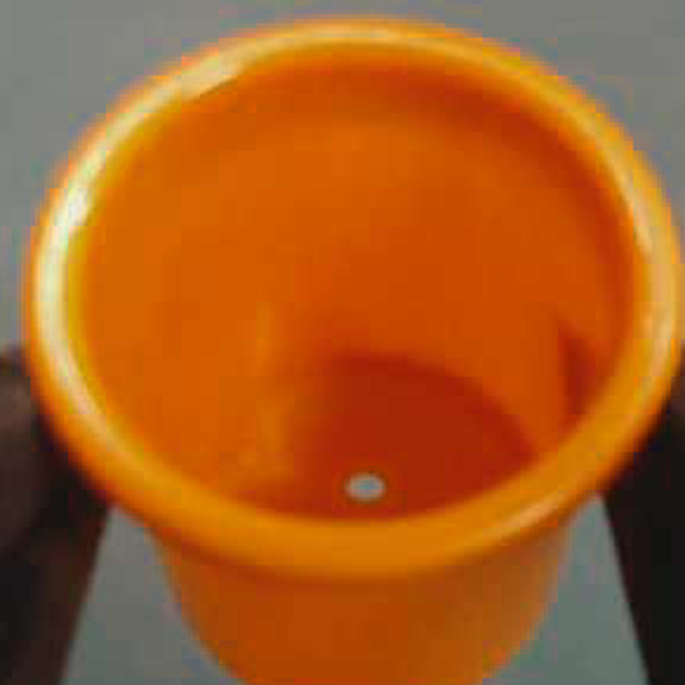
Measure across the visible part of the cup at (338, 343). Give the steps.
Actual size ~ 4.9 cm
Edge pixels: (57, 183), (597, 491)
Size in the image = sqrt((597 - 57)**2 + (491 - 183)**2) = 622 px
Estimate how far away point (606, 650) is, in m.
0.189
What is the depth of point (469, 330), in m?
0.149
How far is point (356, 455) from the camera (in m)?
0.157
